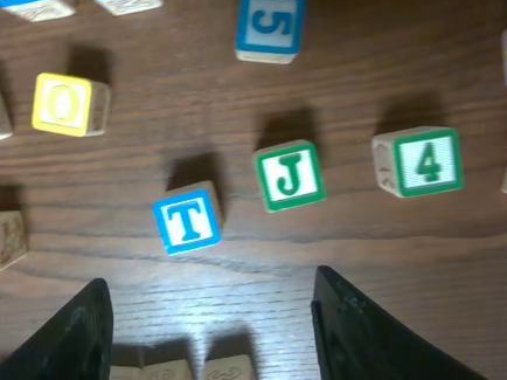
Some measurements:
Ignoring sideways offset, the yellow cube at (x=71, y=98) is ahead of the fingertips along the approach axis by 12.3 centimeters.
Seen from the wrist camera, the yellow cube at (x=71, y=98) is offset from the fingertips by 6.9 centimeters to the left.
